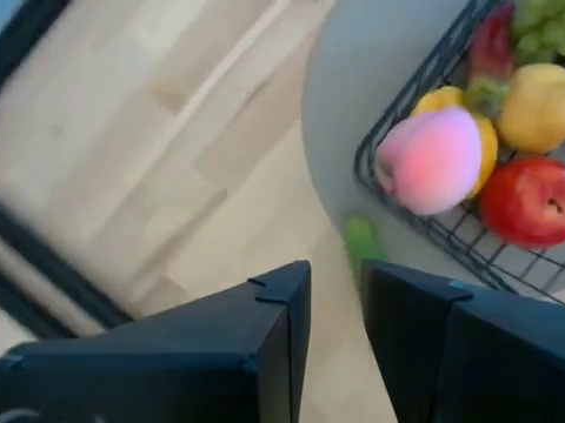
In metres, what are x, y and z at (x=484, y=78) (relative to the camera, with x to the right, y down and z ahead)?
(0.166, -0.110, 0.306)

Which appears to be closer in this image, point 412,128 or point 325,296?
point 412,128

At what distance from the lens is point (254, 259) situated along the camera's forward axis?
1.291 feet

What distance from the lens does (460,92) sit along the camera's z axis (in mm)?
319

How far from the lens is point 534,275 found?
38.3 cm

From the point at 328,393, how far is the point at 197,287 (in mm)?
180

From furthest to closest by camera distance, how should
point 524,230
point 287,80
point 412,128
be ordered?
point 287,80, point 524,230, point 412,128

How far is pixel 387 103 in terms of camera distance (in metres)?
0.376

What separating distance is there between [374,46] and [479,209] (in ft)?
0.612

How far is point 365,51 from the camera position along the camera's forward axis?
1.221 ft

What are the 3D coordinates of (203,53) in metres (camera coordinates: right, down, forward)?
(-0.078, -0.156, 0.378)

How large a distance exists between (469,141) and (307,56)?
18.4cm

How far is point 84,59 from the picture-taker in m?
0.382

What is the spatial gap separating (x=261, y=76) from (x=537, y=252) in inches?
13.10

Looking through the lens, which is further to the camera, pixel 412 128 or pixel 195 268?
pixel 195 268

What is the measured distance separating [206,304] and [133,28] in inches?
15.53

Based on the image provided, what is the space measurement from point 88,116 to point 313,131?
22.5cm

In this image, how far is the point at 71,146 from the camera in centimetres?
39.0

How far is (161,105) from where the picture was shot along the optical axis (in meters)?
0.384

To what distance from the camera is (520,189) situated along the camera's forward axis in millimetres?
309

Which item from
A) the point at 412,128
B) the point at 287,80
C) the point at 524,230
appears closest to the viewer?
the point at 412,128

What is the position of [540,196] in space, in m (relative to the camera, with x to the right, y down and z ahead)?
(0.214, -0.012, 0.305)

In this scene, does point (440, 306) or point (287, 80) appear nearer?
point (440, 306)
